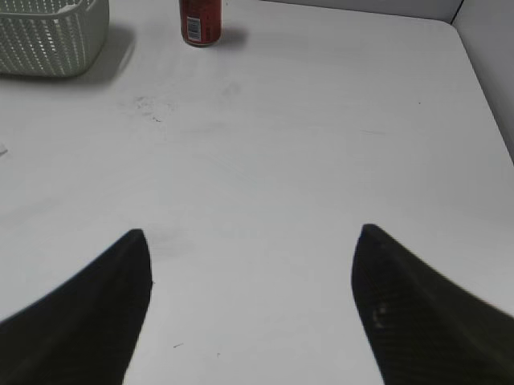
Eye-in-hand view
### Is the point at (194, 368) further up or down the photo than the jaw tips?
Down.

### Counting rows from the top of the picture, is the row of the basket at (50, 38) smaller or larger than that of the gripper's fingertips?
Smaller.

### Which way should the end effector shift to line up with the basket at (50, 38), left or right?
Left.

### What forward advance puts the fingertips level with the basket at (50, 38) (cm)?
~34.2 centimetres.

